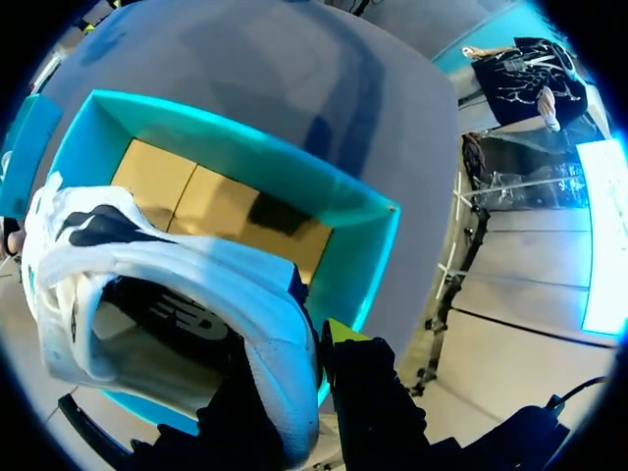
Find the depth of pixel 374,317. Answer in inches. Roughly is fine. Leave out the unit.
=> 12
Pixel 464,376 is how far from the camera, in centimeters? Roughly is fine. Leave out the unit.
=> 93
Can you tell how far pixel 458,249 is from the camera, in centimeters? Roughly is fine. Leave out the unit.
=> 141
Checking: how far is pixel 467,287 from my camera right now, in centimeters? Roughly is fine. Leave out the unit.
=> 121
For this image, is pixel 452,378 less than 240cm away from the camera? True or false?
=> true
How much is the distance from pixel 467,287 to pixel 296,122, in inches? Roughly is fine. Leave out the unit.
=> 63
